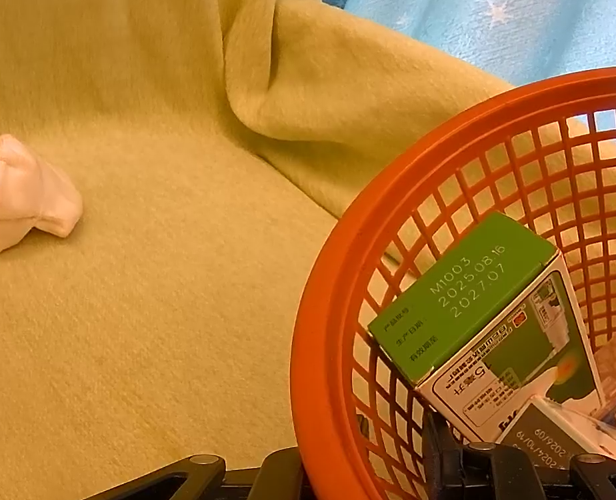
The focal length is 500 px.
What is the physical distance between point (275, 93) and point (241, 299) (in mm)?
304

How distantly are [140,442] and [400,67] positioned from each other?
0.368m

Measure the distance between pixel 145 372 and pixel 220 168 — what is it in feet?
0.958

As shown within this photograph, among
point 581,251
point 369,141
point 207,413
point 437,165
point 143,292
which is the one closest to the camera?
point 437,165

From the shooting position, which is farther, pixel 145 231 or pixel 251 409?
pixel 145 231

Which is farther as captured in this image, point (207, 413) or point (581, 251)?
point (207, 413)

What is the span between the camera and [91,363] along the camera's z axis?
0.869 ft

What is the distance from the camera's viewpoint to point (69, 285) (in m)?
0.313

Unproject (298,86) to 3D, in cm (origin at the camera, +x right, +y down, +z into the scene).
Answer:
(-1.6, -18.3, 53.0)

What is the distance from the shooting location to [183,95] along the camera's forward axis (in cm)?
56.8

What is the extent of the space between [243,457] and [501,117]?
204mm

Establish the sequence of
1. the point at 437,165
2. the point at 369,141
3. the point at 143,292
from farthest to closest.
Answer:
the point at 369,141 → the point at 143,292 → the point at 437,165

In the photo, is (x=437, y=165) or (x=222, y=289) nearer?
(x=437, y=165)

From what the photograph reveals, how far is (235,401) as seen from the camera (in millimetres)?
272

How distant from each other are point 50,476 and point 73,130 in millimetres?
390

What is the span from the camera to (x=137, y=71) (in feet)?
1.678

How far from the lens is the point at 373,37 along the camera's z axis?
45.0cm

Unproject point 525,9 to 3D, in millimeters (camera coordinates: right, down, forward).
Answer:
(234, -291, 484)

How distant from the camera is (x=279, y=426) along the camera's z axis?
0.865 ft

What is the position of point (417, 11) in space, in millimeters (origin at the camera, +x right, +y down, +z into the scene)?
(129, -320, 586)

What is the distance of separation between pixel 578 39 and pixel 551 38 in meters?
0.032

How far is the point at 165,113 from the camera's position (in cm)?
56.1

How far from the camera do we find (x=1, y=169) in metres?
0.295
